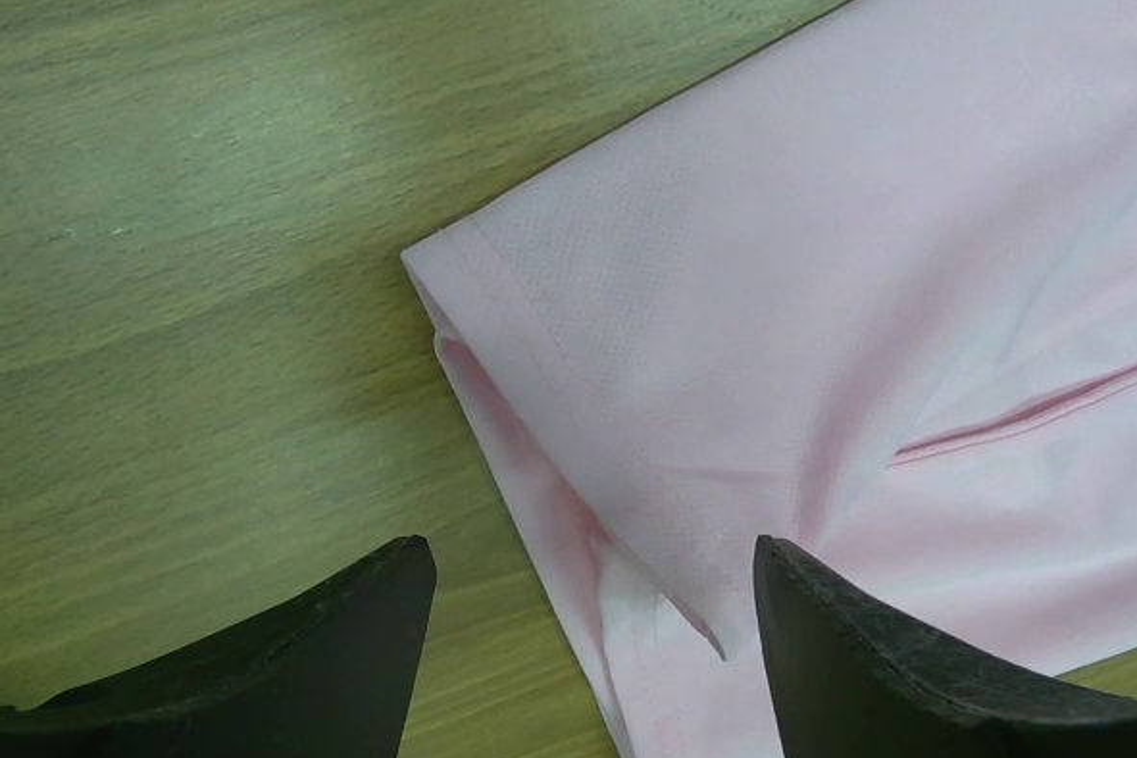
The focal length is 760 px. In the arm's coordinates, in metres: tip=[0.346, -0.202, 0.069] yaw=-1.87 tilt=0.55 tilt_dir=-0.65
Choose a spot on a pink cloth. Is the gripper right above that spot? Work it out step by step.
Pink cloth: pixel (882, 303)
Spot straight below the gripper: (569, 490)
Offset right in the image ≈ 0.083 m
Offset up in the image ≈ 0.038 m
Image right, in the arm's axes = (cos(yaw), sin(yaw)) = (cos(-1.87), sin(-1.87)) = (-0.295, -0.956)
Image up, in the arm's axes = (-sin(yaw), cos(yaw)) = (0.956, -0.295)
Move = offset right · image right + offset up · image up = 0.083 · (-0.295, -0.956) + 0.038 · (0.956, -0.295) = (0.012, -0.091) m
Goal = tip + move = (0.346, -0.202) + (0.012, -0.091) = (0.358, -0.293) m
Distance to move = √(0.012² + (-0.091)²) = 0.092 m
Lined up (within 0.02 m)? 0.092 ≥ 0.02, so no
